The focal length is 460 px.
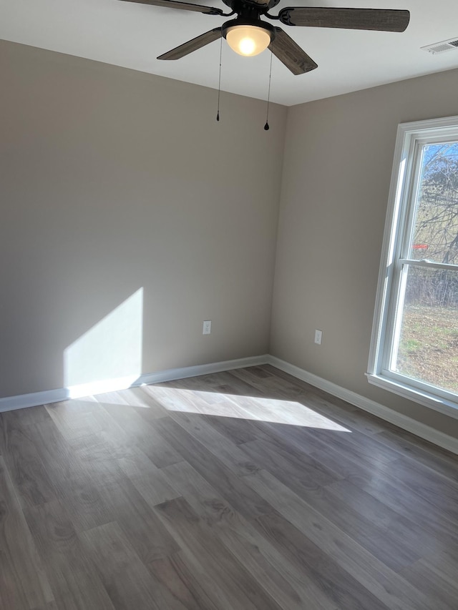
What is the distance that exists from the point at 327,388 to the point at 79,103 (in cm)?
277

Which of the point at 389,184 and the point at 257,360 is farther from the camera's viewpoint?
the point at 257,360

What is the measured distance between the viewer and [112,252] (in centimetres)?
333

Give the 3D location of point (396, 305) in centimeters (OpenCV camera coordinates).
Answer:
(117, 0, 323)

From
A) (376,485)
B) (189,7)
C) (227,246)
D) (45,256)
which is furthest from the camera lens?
(227,246)

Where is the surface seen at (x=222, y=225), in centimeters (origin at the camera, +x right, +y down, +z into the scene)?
(-5, -66, 383)

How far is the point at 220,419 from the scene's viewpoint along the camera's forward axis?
10.3 ft

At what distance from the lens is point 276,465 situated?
8.63ft

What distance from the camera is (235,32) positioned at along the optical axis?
1.67 meters

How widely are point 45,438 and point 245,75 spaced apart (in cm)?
267

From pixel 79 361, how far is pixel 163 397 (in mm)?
661

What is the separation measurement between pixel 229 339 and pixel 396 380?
4.78 ft

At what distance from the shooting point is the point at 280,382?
3.87 meters

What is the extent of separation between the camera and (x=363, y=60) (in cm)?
267

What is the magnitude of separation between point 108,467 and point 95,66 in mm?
2516

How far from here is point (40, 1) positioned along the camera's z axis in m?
2.15

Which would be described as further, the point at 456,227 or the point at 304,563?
the point at 456,227

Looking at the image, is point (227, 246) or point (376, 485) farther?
point (227, 246)

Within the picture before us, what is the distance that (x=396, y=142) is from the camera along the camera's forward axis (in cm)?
309

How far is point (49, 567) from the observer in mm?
1811

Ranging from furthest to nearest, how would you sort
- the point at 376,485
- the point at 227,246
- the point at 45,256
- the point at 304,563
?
the point at 227,246 > the point at 45,256 > the point at 376,485 > the point at 304,563

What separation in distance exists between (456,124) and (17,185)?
2.70 m

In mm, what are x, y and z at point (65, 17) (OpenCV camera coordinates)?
(-825, -1451, 2328)
